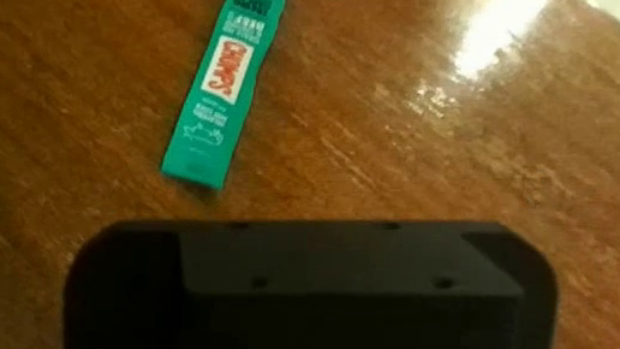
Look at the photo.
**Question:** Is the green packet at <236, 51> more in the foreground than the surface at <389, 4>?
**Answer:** Yes

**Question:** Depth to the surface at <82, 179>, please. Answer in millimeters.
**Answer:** 426 mm

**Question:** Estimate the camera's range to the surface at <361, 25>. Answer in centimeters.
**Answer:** 59.4 cm

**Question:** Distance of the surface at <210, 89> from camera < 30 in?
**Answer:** Yes

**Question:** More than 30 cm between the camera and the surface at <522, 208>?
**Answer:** Yes

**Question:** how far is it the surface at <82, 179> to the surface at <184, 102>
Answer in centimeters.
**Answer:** 7.5 cm

